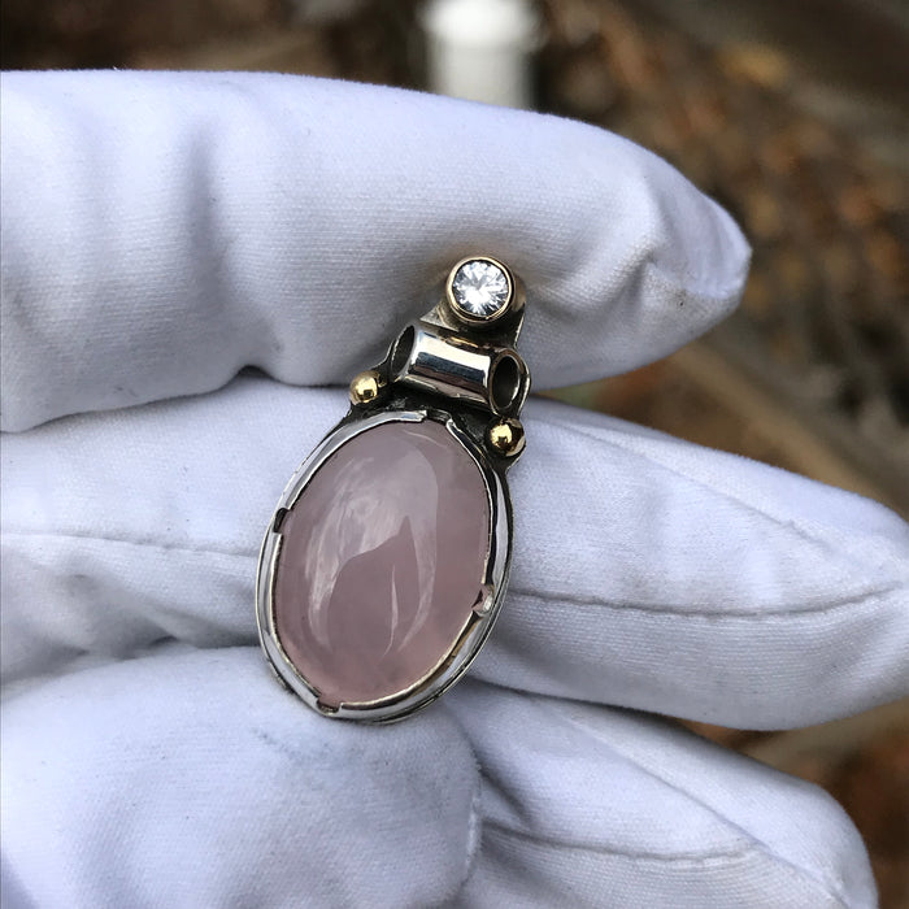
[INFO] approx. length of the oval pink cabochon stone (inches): 0.9
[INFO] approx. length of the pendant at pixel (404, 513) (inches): 1.4
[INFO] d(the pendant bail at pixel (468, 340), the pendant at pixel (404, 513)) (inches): 0.5
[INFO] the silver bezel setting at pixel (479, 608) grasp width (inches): 0.7
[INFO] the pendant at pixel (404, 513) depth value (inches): 4.1
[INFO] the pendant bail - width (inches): 0.4
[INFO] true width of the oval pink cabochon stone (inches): 0.6
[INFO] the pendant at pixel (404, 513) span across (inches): 0.7
